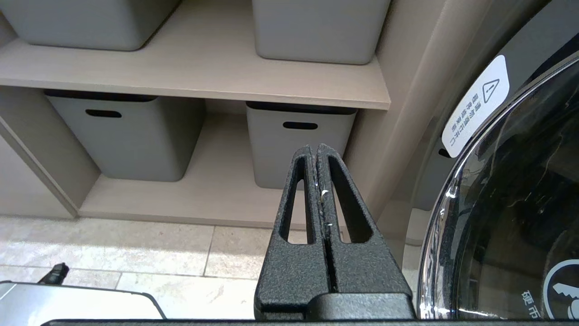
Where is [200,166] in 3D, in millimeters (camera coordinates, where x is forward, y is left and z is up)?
(909, 284, -8)

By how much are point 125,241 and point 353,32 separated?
76.9cm

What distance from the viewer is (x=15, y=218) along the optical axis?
823 millimetres

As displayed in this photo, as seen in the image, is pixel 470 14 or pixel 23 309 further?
pixel 23 309

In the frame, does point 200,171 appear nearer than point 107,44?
No

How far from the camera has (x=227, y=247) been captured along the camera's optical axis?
793 millimetres

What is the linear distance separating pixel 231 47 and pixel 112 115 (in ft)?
1.051

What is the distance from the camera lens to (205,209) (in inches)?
32.40

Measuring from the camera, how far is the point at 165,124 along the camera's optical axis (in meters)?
0.696

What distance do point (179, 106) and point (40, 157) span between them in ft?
1.084

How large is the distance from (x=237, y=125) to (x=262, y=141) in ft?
1.269

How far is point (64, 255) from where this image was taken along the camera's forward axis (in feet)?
2.496

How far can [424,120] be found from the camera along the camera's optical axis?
0.435 metres

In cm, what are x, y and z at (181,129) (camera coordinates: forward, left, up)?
(80.7, 30.4, 9.7)

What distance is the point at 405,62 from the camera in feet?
1.392

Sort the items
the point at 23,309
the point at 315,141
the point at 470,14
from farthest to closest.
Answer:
the point at 315,141 → the point at 23,309 → the point at 470,14

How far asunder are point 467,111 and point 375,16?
0.955 ft

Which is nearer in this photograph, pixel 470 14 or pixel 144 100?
pixel 470 14

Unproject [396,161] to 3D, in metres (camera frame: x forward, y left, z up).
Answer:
(0.505, -0.183, 0.005)

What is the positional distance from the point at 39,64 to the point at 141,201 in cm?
42.0

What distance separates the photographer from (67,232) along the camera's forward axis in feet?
2.616

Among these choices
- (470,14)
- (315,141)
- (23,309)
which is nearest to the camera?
(470,14)

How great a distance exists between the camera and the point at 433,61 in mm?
368
